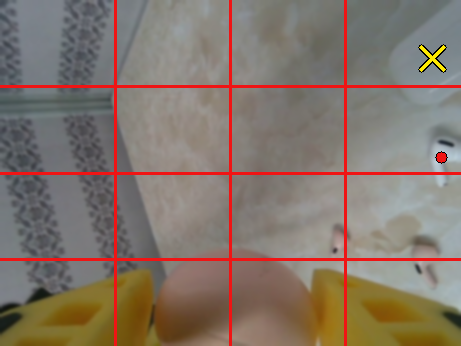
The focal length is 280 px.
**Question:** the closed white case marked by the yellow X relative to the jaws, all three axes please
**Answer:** 11.8 centimetres to the right, 6.3 centimetres up and 10.9 centimetres forward from the fingertips.

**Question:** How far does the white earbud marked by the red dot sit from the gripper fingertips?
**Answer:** The white earbud marked by the red dot is 16.4 centimetres away.

